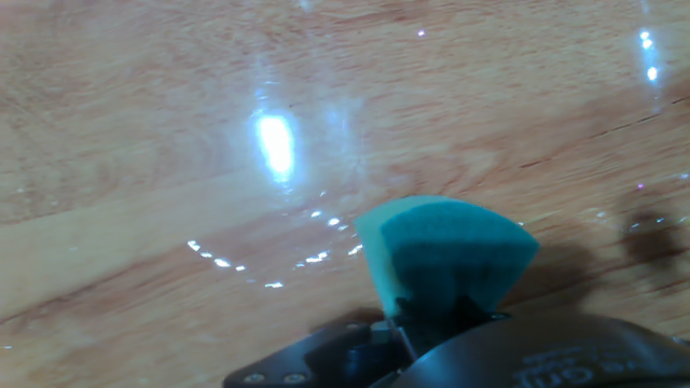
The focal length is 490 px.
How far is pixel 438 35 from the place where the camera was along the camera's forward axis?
23.5cm

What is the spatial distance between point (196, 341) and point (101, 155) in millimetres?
99

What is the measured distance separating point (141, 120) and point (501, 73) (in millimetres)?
174

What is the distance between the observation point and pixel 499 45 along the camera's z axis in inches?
9.25

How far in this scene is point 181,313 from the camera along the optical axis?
0.233m

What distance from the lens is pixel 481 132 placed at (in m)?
0.235

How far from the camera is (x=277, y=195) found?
23.4 cm

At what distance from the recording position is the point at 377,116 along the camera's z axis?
0.234 meters

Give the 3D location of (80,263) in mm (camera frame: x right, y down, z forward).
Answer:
(-129, 32, 232)

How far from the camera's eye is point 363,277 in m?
0.234

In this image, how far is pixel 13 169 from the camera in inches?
9.14

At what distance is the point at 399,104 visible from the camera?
0.769 feet

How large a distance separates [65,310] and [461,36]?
0.755 feet

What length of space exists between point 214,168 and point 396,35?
0.355 ft

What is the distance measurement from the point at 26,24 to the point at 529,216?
10.15 inches

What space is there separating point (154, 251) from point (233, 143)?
6.3 cm

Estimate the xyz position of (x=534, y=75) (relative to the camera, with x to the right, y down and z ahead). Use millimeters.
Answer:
(88, -58, 235)

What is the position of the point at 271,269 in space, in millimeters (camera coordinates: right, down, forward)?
(-39, 35, 234)
